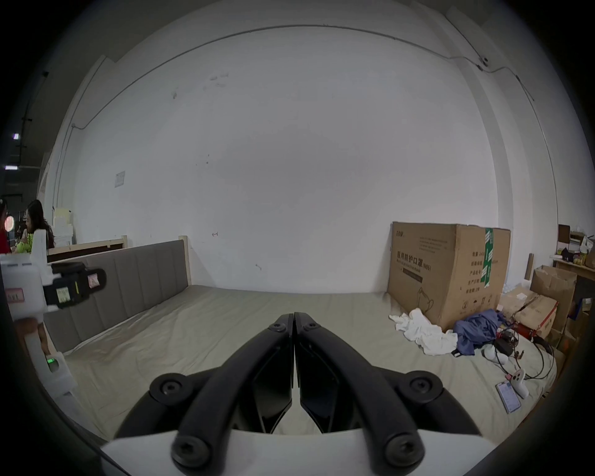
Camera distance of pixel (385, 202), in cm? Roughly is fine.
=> 109 cm
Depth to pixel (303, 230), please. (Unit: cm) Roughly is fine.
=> 114 cm
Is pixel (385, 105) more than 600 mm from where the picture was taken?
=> yes
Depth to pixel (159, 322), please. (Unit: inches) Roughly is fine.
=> 24 in
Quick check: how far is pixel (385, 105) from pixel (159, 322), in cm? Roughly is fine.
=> 202 cm
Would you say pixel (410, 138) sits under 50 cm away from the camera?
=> no
